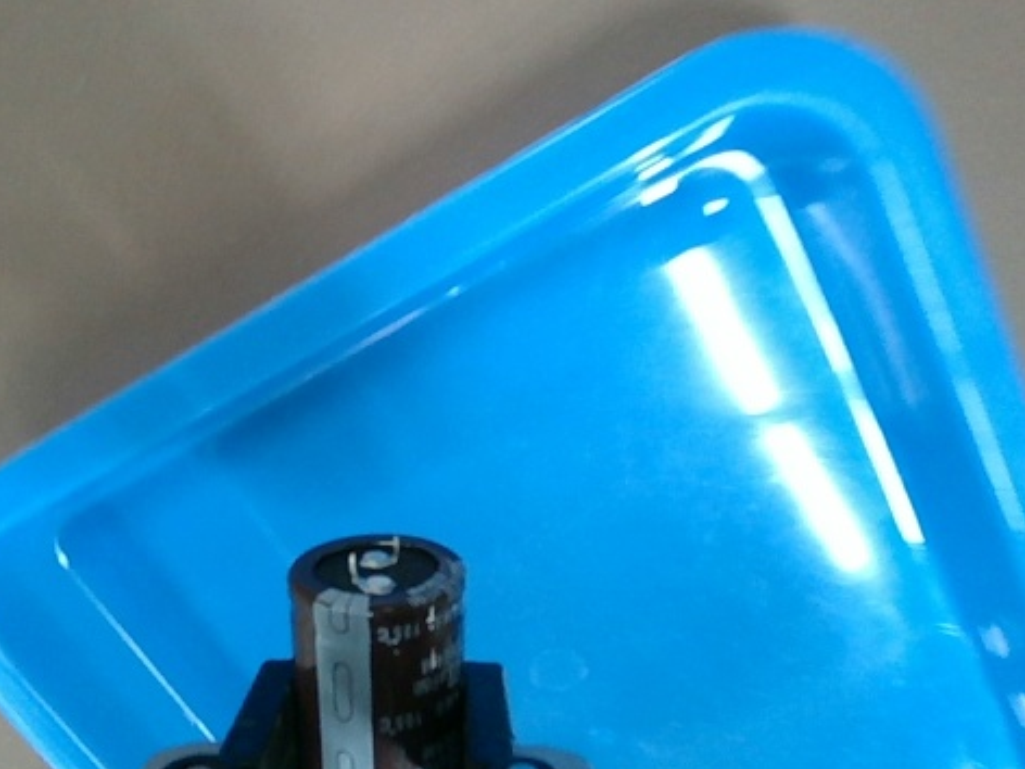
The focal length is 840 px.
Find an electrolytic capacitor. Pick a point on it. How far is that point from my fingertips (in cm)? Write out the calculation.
Where the fingertips would meet: pixel (379, 742), depth: about 16.4 cm
Electrolytic capacitor: pixel (376, 687), depth: about 13.3 cm
Forward = object depth - fingertip depth = 13.3 - 16.4 = -3.1 cm
Right of the fingertips: about 0.2 cm
Down from the fingertips: about -2.1 cm
Total distance = sqrt(forward^2 + right^2 + down^2) = sqrt((-3.1)^2 + 0.2^2 + (-2.1)^2) = 3.7 cm
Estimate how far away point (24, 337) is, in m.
0.222
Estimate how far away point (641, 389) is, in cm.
21.5
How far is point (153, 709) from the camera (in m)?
0.254
